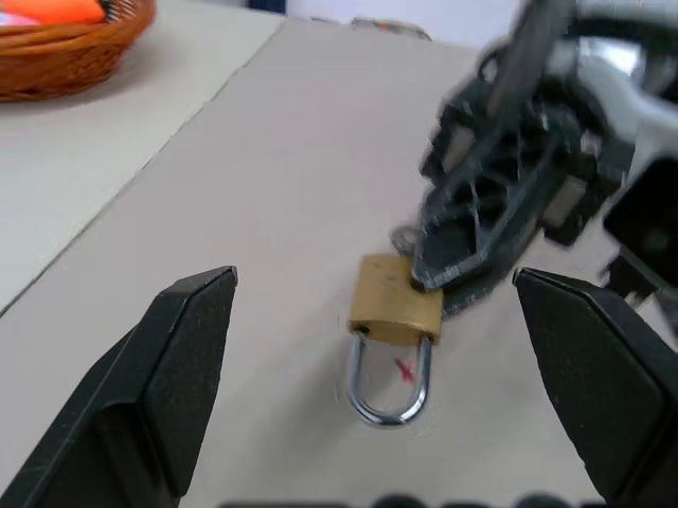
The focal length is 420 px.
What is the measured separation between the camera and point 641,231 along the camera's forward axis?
13.5 cm

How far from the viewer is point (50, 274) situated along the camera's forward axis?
242 mm

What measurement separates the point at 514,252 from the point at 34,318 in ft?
0.783

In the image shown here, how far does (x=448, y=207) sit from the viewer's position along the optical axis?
112mm

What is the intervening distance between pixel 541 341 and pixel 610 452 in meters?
0.027

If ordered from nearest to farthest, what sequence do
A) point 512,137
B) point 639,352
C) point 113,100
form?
1. point 639,352
2. point 512,137
3. point 113,100

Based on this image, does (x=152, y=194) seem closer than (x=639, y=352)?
No

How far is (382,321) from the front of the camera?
0.103m

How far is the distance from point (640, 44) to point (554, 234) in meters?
0.063

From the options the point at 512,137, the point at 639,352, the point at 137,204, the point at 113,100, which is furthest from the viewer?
the point at 113,100

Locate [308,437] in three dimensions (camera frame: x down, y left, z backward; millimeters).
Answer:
(85, 14, -194)

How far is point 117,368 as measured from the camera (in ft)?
0.203

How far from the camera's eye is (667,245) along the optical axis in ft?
0.432

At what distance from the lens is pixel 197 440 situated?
76mm

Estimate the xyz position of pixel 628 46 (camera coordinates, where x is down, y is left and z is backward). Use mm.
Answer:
(-65, -90, -128)

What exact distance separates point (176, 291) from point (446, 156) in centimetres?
9.4

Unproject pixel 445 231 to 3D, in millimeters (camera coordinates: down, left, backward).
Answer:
(-6, -28, -110)

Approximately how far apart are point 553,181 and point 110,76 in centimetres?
45.4

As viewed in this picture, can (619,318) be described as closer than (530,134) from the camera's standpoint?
Yes

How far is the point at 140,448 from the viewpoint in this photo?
0.200ft

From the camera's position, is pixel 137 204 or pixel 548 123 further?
pixel 137 204

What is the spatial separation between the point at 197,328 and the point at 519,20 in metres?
0.116

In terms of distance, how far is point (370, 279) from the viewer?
0.110m
